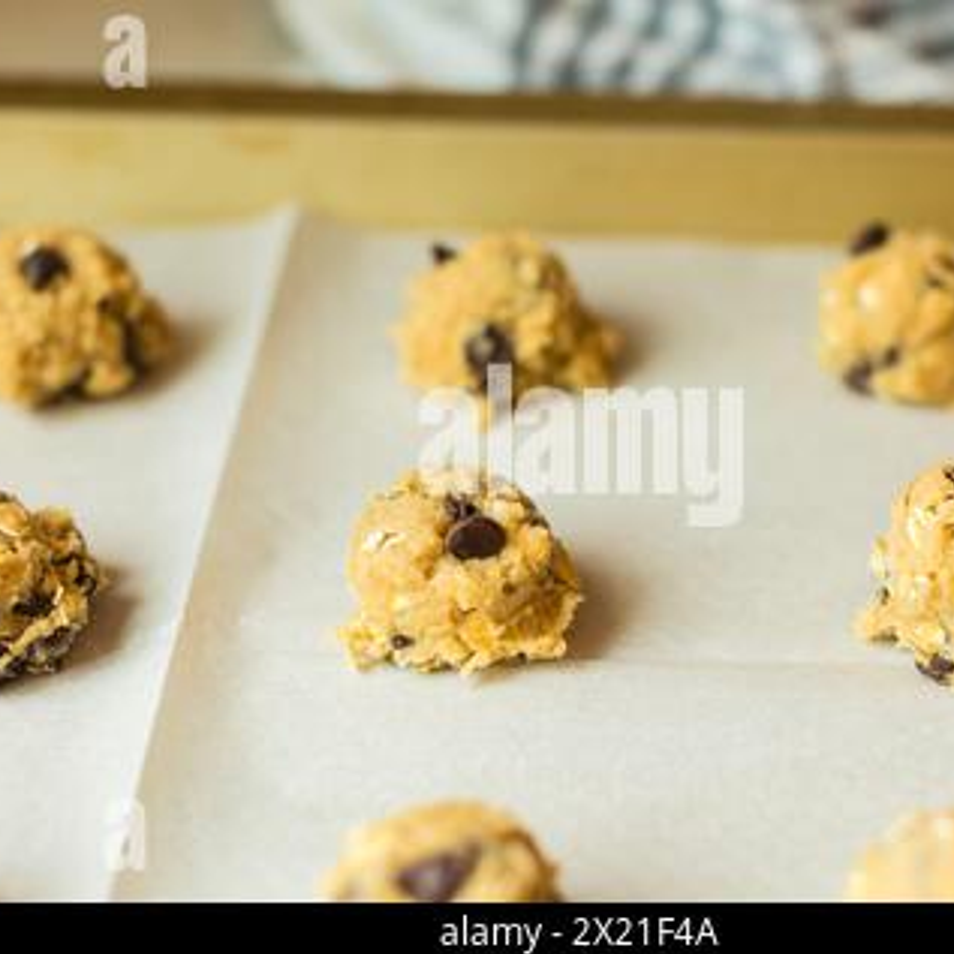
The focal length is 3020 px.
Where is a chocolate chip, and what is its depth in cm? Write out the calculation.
Position in the image: (437, 877)
Endpoints: (404, 892), (477, 859)
Size in pixels = sqrt((477 - 404)^2 + (892 - 859)^2) = 80 px
Physical size: about 1.2 cm
Distance = focal length * physical size / size in pixels = 3020 * 1.2 / 80 = 45.3 cm
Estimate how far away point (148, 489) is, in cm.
53.8
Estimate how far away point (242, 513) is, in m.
0.529
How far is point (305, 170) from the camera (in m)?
0.612
